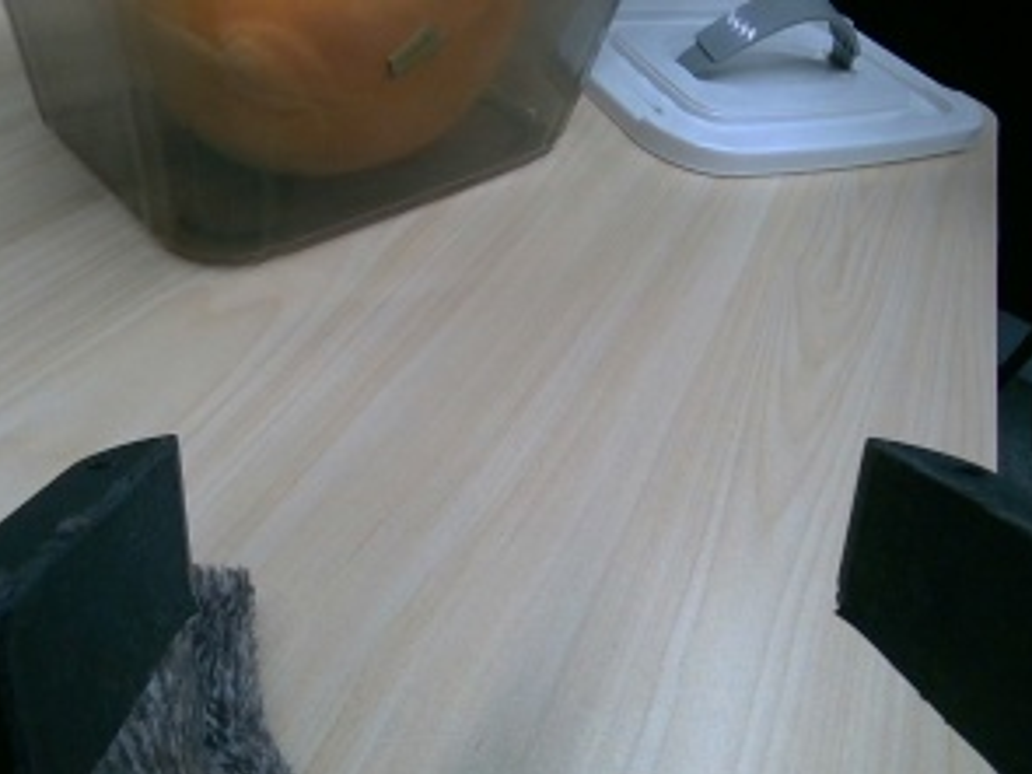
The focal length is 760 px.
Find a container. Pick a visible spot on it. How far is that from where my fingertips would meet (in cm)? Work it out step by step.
Where the fingertips would meet: pixel (512, 470), depth ≈ 11.4 cm
Container: pixel (271, 120), depth ≈ 22.5 cm
Forward = object depth − fingertip depth = 22.5 − 11.4 = 11.1 cm
Right of the fingertips ≈ -6.2 cm
Down from the fingertips ≈ -9.6 cm
Total distance = √(forward² + right² + down²) = √(11.1² + (-6.2)² + (-9.6)²) = 15.9 cm
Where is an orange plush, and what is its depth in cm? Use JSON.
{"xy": [316, 85], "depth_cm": 22.5}
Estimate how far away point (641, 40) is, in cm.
41.7
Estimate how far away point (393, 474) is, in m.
0.211
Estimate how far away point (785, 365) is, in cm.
27.3
